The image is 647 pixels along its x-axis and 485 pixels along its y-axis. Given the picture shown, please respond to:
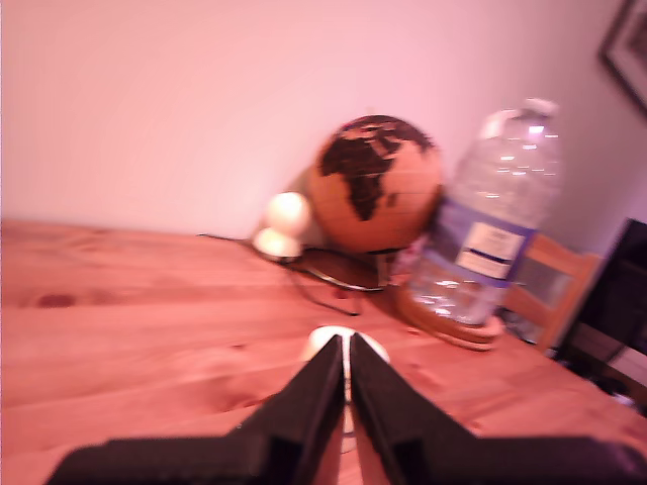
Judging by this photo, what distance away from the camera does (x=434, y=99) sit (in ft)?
3.21

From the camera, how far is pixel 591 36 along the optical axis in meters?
1.21

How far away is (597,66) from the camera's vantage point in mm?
1290

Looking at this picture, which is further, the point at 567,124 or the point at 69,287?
the point at 567,124

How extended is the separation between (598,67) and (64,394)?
1.48 metres

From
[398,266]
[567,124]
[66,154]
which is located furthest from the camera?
[567,124]

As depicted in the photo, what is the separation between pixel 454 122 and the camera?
3.448ft

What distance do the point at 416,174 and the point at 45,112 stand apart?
0.52m

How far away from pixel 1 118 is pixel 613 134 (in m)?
1.69

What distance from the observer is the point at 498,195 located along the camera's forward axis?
66.5 cm

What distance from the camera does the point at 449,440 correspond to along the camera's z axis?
0.06m

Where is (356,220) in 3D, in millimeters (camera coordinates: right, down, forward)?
(36, -51, 758)

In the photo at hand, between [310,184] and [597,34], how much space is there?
0.96 meters

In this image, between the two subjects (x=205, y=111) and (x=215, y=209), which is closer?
(x=205, y=111)

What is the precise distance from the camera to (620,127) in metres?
1.56

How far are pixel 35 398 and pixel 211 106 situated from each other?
1.632ft

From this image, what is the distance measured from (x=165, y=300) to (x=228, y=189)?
300 millimetres

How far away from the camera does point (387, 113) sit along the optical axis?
92.2 cm

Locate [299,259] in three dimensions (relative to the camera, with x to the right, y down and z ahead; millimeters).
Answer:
(-65, 14, 849)

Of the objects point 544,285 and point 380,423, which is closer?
point 380,423

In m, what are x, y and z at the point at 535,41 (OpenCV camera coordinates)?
(0.470, -0.493, 1.080)

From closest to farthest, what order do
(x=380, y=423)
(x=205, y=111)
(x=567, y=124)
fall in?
(x=380, y=423) → (x=205, y=111) → (x=567, y=124)

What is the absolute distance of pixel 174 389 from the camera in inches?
16.22
